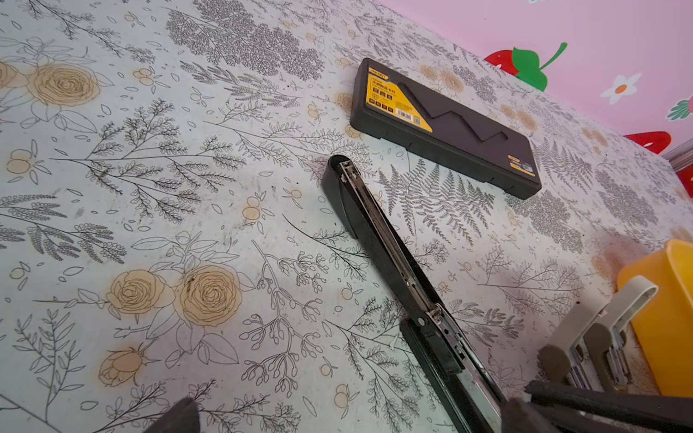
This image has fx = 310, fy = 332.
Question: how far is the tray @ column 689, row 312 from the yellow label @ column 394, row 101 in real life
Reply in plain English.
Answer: Roughly 36.0 centimetres.

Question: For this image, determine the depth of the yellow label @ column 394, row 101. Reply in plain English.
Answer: I'd estimate 34.1 centimetres.

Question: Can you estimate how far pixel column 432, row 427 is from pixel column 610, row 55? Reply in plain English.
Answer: Just about 69.6 centimetres.

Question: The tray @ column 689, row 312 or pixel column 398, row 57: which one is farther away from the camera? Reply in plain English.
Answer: The more distant is pixel column 398, row 57.

